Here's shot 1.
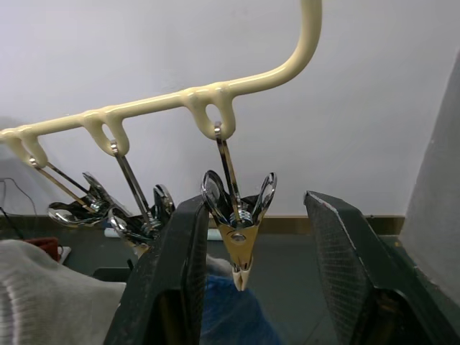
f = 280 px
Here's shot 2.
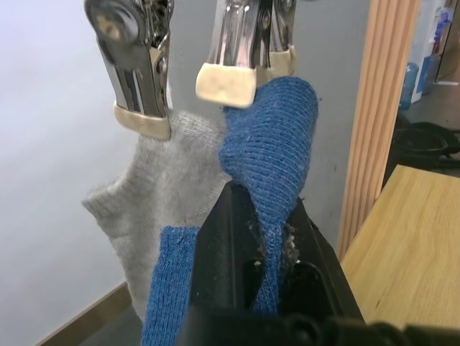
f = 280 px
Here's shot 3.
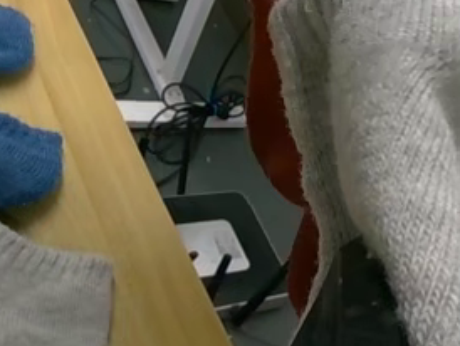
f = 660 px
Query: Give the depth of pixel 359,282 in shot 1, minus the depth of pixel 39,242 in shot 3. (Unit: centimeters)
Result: -23.8
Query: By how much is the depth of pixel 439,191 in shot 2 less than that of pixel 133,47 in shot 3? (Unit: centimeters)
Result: 114.1
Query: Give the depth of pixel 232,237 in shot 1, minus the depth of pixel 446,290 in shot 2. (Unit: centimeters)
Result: -10.5
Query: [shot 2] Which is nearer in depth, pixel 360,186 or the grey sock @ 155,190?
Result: grey sock @ 155,190
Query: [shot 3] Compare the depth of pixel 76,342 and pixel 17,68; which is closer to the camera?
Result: pixel 76,342
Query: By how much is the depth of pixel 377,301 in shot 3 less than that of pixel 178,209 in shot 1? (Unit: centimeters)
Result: 2.1
